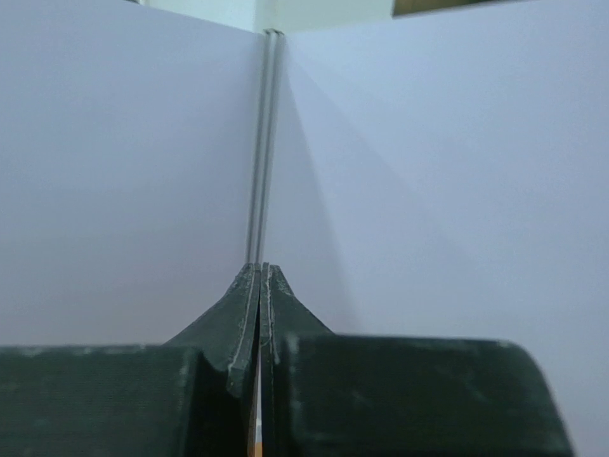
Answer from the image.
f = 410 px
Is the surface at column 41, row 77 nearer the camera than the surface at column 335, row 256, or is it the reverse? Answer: The surface at column 41, row 77
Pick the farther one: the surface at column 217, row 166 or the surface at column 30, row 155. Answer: The surface at column 217, row 166
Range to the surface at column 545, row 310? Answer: About 54.5 cm
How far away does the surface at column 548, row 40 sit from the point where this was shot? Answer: About 52.1 cm
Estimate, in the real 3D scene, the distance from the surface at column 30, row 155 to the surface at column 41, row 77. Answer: About 12.0 cm
